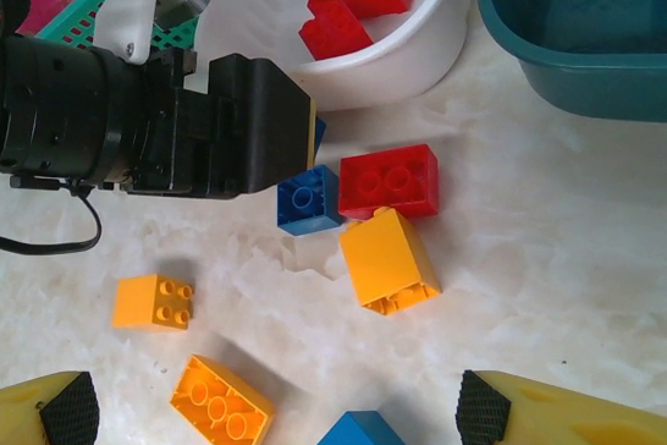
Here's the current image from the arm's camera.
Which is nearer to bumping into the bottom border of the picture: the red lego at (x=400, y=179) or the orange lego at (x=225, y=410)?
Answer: the orange lego
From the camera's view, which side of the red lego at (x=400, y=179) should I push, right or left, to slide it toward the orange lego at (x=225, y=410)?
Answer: right
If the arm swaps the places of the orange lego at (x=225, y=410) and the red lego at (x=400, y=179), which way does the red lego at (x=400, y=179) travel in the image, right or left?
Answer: left
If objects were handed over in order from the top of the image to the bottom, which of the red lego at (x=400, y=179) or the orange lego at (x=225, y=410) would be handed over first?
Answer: the red lego
